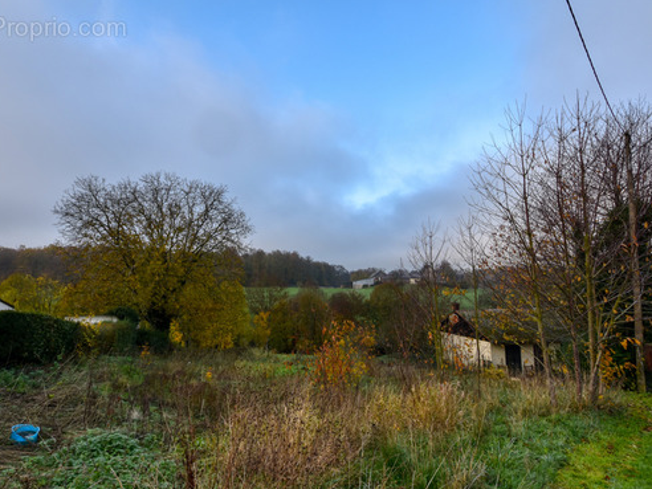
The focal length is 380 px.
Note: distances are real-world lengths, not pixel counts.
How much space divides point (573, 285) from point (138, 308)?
53.8 feet

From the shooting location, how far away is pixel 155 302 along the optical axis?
17067 mm

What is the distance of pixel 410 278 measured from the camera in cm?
936

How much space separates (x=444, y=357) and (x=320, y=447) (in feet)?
20.1

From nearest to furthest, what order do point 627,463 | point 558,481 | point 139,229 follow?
point 558,481 → point 627,463 → point 139,229

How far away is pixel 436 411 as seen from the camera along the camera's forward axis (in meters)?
4.66

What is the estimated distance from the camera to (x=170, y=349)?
54.1 ft

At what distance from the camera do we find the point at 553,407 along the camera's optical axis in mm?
5954

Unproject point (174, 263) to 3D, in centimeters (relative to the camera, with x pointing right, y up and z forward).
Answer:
(-712, -89, 1742)

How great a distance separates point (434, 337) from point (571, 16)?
202 inches

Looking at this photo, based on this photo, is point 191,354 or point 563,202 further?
point 191,354

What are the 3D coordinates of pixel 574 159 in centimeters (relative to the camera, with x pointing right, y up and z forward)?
(415, 141, 682)

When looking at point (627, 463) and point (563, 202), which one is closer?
point (627, 463)

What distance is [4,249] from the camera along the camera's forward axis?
3267cm

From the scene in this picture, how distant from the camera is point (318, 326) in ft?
76.3

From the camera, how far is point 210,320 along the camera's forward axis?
18.0 meters

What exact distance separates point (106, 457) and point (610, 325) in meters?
6.88

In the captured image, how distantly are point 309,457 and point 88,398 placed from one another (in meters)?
3.40

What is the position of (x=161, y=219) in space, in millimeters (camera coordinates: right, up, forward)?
(-7923, 1181, 17818)

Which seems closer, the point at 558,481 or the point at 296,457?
the point at 296,457

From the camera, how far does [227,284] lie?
18.9 metres

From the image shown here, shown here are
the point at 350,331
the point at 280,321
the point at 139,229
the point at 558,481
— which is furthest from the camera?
the point at 280,321

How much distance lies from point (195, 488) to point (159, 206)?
1777 centimetres
